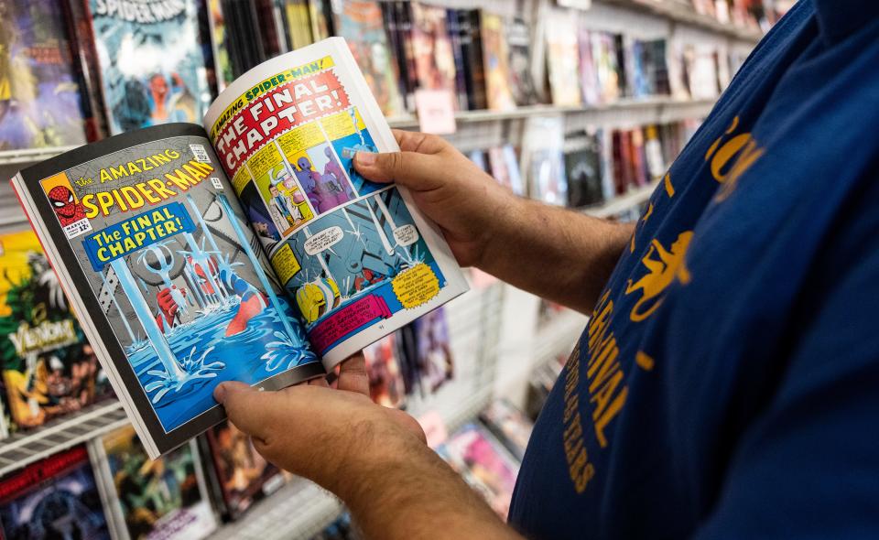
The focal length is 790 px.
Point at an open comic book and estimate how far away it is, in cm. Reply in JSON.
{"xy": [236, 243], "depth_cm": 68.8}
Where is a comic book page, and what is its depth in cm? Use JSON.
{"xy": [167, 277], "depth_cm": 65.3}
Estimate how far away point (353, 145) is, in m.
0.71
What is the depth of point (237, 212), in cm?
70.2
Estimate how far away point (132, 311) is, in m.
0.64
